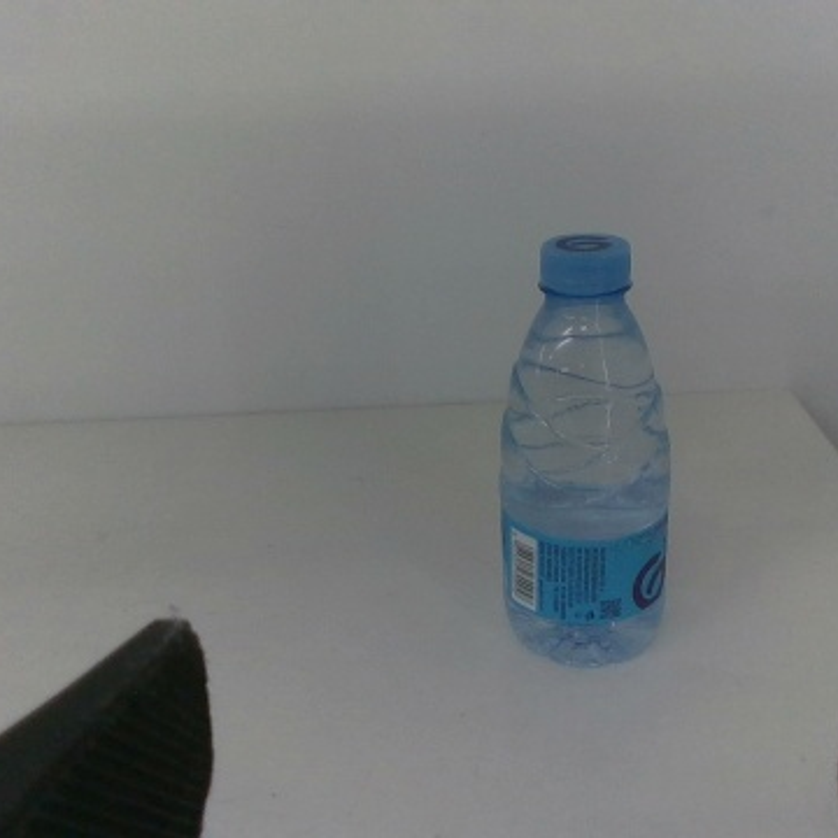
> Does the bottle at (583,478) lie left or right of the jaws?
Right, that's it.
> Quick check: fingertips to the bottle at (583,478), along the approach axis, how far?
Approximately 25.9 cm.
